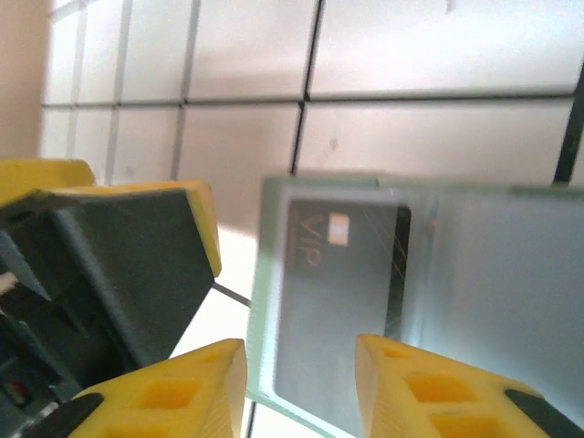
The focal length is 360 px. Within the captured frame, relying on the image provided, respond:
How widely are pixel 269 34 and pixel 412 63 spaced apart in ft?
0.265

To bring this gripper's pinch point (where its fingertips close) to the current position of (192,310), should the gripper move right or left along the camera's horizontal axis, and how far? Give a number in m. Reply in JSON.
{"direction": "left", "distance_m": 0.035}

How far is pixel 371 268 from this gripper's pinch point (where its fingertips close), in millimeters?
48

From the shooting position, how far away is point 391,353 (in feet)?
0.259

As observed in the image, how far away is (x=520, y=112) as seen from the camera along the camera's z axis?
10.6 centimetres

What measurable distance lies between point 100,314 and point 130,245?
0.020 meters

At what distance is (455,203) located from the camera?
4.55 inches

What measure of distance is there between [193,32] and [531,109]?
0.193 m

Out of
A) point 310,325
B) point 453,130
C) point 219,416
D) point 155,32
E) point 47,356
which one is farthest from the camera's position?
point 155,32

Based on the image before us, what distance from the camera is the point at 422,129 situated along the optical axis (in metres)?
0.125

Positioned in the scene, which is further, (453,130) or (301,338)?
(301,338)

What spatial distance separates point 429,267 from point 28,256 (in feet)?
0.367

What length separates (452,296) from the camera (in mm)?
115

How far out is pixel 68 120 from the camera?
14.34 inches

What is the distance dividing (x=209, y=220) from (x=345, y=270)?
0.053m

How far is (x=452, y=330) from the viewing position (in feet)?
0.378

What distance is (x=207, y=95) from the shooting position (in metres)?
0.209

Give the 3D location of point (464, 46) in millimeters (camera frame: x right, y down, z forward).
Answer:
(56, -58, 116)

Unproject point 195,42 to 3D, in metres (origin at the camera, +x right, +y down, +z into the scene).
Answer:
(-0.058, -0.109, 0.217)

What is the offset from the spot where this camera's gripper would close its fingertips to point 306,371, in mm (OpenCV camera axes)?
(4, 29, 59)

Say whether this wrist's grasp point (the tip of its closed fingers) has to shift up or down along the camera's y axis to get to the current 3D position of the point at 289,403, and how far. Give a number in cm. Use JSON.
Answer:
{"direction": "down", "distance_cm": 4.7}

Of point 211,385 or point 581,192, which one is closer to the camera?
point 211,385

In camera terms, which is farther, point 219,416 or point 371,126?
point 371,126

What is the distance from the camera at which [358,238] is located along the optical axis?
5.22 inches

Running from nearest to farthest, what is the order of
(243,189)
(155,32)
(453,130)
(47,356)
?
(47,356) → (453,130) → (243,189) → (155,32)

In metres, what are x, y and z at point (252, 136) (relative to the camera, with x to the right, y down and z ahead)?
(-0.020, -0.044, 0.183)

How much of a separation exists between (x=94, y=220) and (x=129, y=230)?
0.010 metres
